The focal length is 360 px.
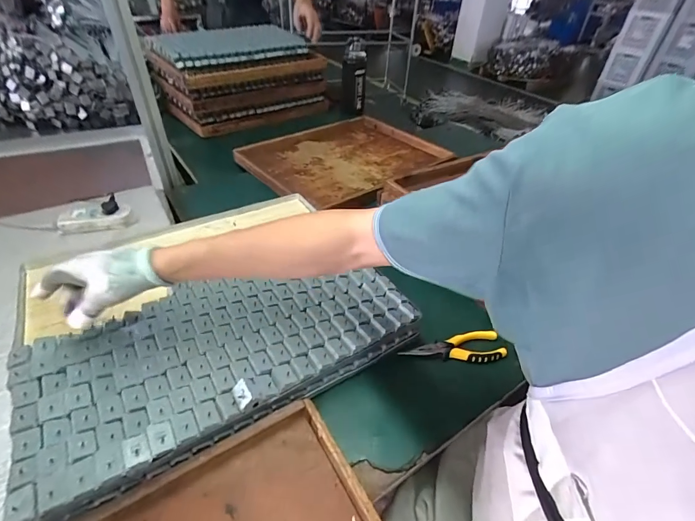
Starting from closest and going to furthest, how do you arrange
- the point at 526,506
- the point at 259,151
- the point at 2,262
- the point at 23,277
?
the point at 526,506
the point at 23,277
the point at 2,262
the point at 259,151

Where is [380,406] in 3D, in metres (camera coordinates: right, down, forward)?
(0.043, 0.194, 0.476)

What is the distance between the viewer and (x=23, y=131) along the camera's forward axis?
109.7cm

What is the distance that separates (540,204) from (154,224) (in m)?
0.742

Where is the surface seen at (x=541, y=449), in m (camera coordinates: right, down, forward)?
(0.166, 0.163, 0.308)

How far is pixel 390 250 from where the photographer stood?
0.348 meters

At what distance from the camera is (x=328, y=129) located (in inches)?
43.04

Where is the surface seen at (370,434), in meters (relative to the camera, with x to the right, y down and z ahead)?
(0.029, 0.217, 0.448)

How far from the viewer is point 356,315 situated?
518 millimetres

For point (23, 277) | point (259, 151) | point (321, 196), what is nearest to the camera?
point (23, 277)

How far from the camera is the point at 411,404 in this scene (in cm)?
48.2

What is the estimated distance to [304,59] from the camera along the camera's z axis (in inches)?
45.57

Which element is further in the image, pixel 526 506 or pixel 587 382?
pixel 526 506

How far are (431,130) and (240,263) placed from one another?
3.380 ft

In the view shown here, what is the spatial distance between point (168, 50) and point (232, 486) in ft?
3.491

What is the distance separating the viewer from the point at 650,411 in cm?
19.1

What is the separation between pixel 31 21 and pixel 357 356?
1.663 m

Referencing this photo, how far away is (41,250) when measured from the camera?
2.069 ft

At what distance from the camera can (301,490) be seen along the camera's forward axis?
393 millimetres

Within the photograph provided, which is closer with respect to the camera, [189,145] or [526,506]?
[526,506]

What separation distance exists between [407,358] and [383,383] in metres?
0.055

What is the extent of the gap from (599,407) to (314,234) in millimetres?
289

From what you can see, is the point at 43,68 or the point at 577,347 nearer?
the point at 577,347
